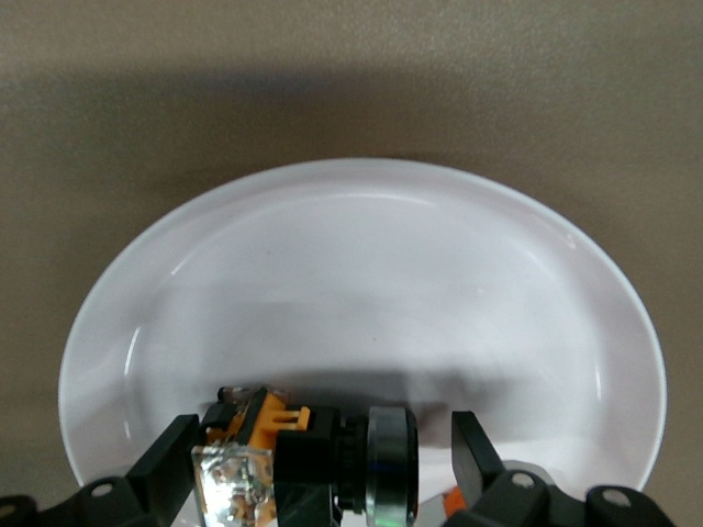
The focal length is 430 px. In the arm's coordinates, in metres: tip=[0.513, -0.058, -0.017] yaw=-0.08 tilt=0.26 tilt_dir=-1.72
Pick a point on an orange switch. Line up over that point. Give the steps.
Orange switch: pixel (302, 450)
Where the gripper would land: (325, 419)
Gap right in the image: about -0.004 m
Gap up in the image: about 0.019 m (measured parallel to the ground, though from here the point appears below the landing spot)
Image right, in the arm's axes = (cos(yaw), sin(yaw)) = (cos(-0.08), sin(-0.08)) = (0.997, -0.080)
Image up, in the arm's axes = (-sin(yaw), cos(yaw)) = (0.080, 0.997)
Move = gap right * image right + gap up * image up = -0.004 * (0.997, -0.080) + 0.019 * (0.080, 0.997) = (-0.002, 0.019) m
New position = tip + move = (0.513, -0.058) + (-0.002, 0.019) = (0.511, -0.039) m
Length of the move = sqrt((-0.002)^2 + 0.019^2) = 0.019 m
Lined up before the move (within 0.02 m)? 0.019 < 0.02, so yes
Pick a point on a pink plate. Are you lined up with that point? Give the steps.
Pink plate: pixel (363, 273)
Where the gripper would land: (325, 419)
Gap right in the image: about 0.015 m
Gap up in the image: about 0.065 m
Image right, in the arm's axes = (cos(yaw), sin(yaw)) = (cos(-0.08), sin(-0.08)) = (0.997, -0.080)
Image up, in the arm's axes = (-sin(yaw), cos(yaw)) = (0.080, 0.997)
Move = gap right * image right + gap up * image up = 0.015 * (0.997, -0.080) + 0.065 * (0.080, 0.997) = (0.020, 0.064) m
New position = tip + move = (0.513, -0.058) + (0.020, 0.064) = (0.533, 0.006) m
Length of the move = sqrt(0.020^2 + 0.064^2) = 0.067 m
Lined up (within 0.02 m)? 0.067 >= 0.02, so no
